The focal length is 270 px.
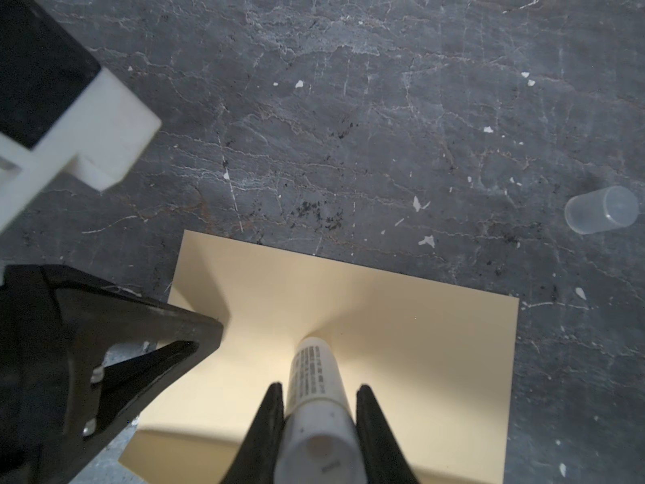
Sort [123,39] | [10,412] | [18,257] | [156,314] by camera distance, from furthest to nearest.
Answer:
[123,39] → [18,257] → [156,314] → [10,412]

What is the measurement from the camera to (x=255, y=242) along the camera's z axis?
172mm

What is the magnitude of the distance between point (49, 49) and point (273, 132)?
11.9 cm

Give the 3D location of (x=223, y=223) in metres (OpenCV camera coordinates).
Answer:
(-0.063, -0.011, 0.172)

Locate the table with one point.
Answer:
(371, 125)

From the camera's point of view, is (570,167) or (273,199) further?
(570,167)

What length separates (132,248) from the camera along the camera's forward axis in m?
0.166

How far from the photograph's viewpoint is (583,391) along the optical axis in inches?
6.98

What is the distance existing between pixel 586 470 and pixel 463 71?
0.261 meters

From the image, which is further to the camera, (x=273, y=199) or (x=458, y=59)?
(x=458, y=59)

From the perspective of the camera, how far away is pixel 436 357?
0.563ft

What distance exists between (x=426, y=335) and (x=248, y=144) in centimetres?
16.4

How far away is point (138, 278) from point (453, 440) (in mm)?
214

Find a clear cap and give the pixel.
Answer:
[602, 210]

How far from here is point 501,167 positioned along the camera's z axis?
0.192 m

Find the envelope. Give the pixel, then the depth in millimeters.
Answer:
(413, 335), 172 millimeters

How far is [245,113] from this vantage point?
0.596 ft

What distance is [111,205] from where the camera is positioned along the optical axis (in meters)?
0.168

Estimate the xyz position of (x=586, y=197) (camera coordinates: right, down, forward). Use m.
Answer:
(0.177, -0.028, 0.181)

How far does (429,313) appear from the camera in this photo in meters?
0.175
